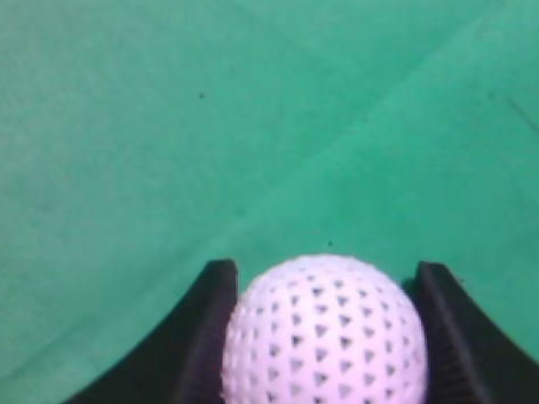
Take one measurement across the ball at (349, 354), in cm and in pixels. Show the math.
Actual size ≈ 3.5 cm
Edges: (223, 354), (427, 354)
Apparent size = 427 - 223 = 204 px
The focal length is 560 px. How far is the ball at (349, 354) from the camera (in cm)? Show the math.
Distance from the camera = focal length · actual size / apparent size = 560 · 3.5 / 204 = 9.6 cm
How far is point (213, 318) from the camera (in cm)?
9.3
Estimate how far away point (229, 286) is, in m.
0.105
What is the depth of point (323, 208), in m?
0.120
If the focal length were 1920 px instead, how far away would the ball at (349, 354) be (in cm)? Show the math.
Distance from the camera = focal length · actual size / apparent size = 1920 · 3.5 / 204 = 32.9 cm
